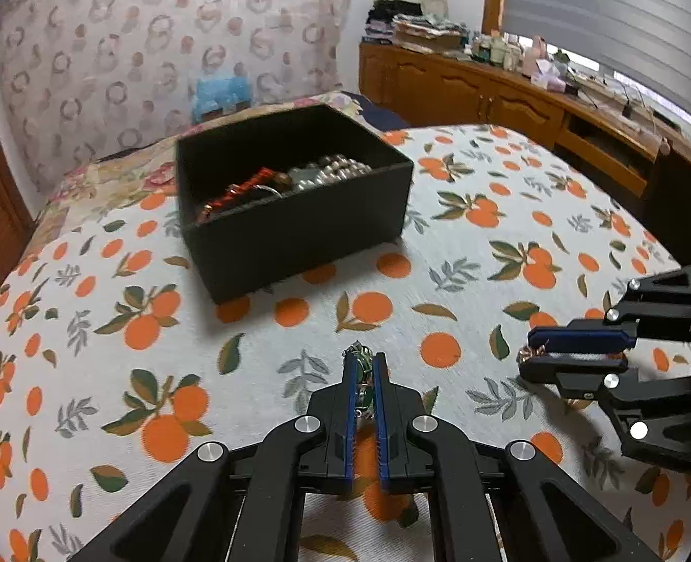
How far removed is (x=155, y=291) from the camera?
17.5 centimetres

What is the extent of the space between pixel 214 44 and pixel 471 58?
1.493 m

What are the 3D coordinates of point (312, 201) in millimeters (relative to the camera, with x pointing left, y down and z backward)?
(16, -39, -150)

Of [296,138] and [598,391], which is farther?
[296,138]

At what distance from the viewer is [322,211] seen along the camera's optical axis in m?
0.157

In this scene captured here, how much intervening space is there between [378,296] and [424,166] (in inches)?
6.47

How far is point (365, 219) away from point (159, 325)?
136 millimetres

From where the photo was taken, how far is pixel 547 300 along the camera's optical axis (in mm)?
171

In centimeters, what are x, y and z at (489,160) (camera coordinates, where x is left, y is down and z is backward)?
(-15.3, -13.1, -29.4)

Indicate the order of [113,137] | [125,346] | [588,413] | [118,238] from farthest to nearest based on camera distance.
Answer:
1. [113,137]
2. [118,238]
3. [125,346]
4. [588,413]

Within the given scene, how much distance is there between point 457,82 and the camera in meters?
1.263

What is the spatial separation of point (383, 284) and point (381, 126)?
1.072m

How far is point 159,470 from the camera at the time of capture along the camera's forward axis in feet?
0.347

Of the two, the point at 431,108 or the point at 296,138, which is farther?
the point at 431,108

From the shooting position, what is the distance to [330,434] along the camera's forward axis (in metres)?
0.080

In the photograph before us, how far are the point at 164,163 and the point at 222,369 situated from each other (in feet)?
3.604

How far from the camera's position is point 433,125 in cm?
154.5

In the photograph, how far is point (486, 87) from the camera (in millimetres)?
1135

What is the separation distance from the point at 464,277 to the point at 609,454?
14.1cm

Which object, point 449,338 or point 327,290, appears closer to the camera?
point 449,338

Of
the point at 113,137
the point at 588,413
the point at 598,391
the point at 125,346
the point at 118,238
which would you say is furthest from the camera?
the point at 113,137

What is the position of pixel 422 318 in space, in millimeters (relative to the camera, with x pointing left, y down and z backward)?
(-41, 20, -164)

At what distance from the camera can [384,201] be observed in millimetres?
174
